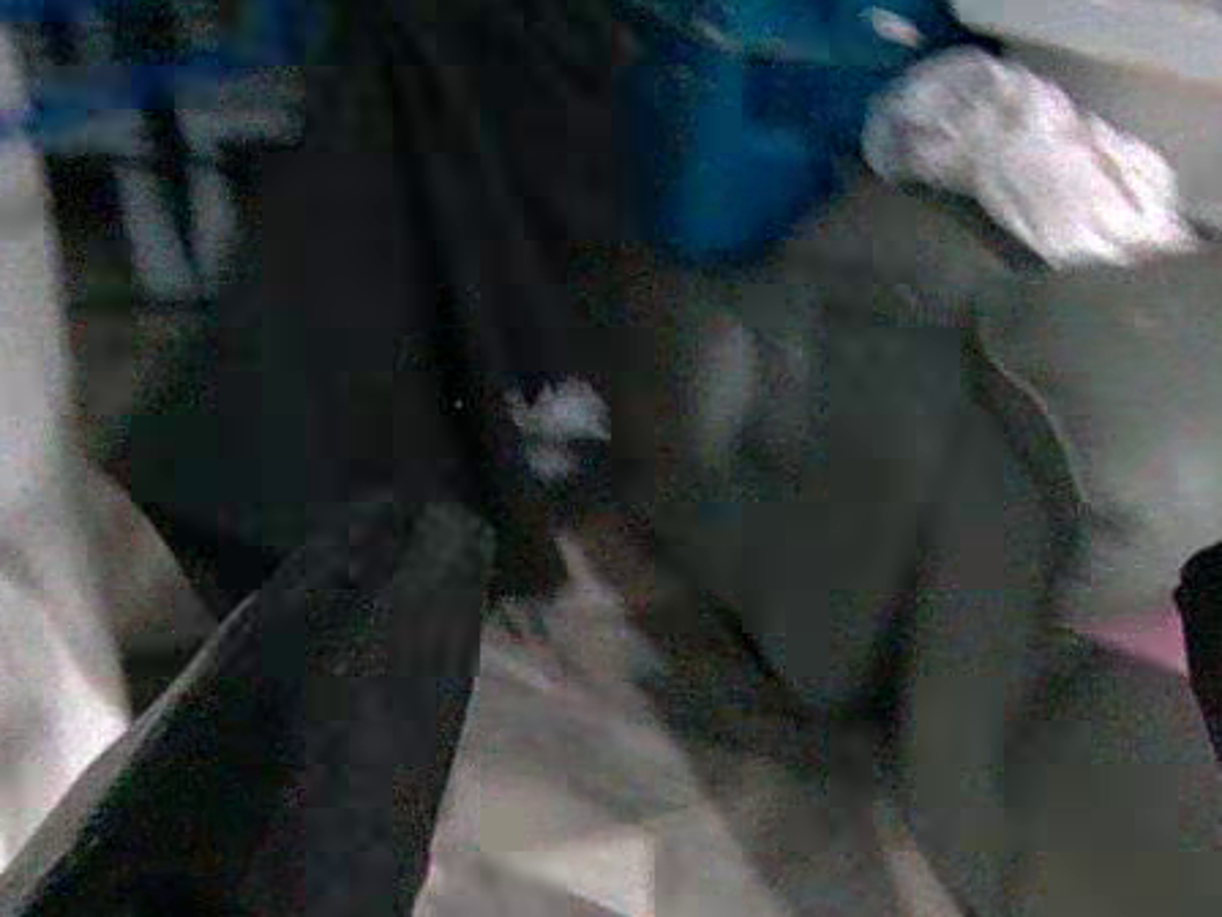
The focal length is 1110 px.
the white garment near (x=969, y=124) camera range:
797 mm.
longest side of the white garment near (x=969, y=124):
259 mm.
